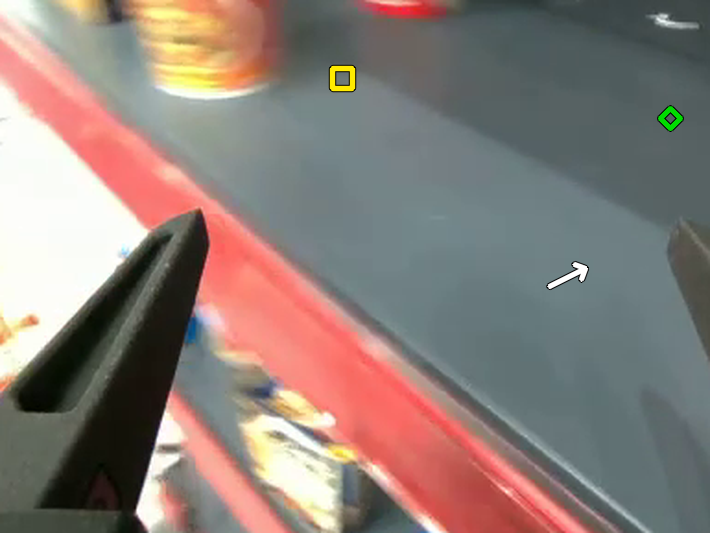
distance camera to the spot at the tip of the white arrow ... 0.222 m
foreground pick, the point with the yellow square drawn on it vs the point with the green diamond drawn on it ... the point with the green diamond drawn on it
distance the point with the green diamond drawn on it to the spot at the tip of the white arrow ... 0.128 m
